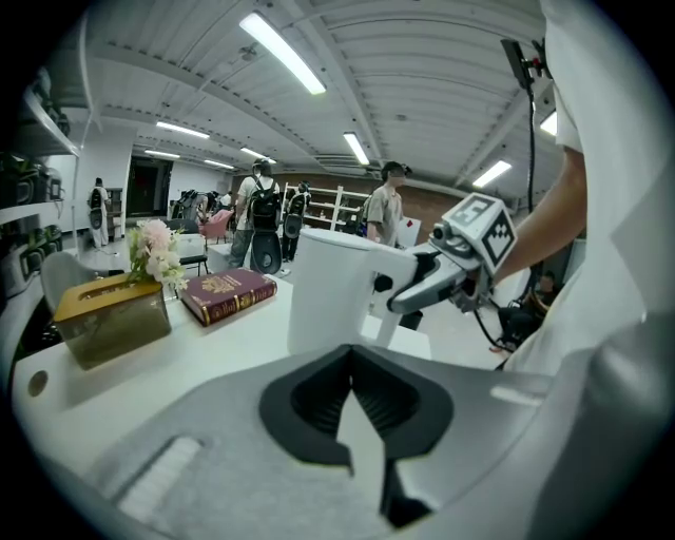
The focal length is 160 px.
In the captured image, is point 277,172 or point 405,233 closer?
point 405,233

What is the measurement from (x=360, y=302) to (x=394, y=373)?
0.517 ft

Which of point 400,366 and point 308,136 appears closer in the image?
point 400,366

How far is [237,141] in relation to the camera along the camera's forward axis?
328.5 cm

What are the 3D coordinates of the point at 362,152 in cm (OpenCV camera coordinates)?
(33.8, -235.1, 280.7)

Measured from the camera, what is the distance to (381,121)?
213.7 cm

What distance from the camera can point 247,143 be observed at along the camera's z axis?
349.1cm

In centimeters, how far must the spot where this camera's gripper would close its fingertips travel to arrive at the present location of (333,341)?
14.1

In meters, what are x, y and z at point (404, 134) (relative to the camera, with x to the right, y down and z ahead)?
(1.093, -2.487, 2.342)

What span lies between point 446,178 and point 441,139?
1.855 meters

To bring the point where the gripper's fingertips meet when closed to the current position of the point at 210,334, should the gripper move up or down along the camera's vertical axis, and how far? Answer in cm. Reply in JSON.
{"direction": "down", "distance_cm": 8.2}

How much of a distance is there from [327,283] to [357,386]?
136 millimetres

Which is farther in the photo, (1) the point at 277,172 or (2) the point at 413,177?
(1) the point at 277,172

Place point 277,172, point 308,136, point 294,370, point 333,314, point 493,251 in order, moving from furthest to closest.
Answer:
point 277,172
point 308,136
point 333,314
point 493,251
point 294,370

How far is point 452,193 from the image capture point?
3564mm

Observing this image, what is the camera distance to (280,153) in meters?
4.161

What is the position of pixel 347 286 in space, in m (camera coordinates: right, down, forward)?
(0.003, 0.025, 0.213)

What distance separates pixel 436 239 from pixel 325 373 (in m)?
0.222

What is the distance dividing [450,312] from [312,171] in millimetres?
5397

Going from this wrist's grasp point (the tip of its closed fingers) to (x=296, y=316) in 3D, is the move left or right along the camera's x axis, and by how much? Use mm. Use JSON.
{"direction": "left", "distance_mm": 88}

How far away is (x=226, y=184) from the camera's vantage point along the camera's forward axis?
4.679m

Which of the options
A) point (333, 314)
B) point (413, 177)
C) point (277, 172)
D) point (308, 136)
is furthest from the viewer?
point (277, 172)

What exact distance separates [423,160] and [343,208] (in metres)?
2.417

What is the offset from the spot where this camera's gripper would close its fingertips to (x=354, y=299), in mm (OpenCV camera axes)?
(5, -9, 110)

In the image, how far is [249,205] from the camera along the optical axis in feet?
4.434

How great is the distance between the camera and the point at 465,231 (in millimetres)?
160

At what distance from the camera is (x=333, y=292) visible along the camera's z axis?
21.6cm
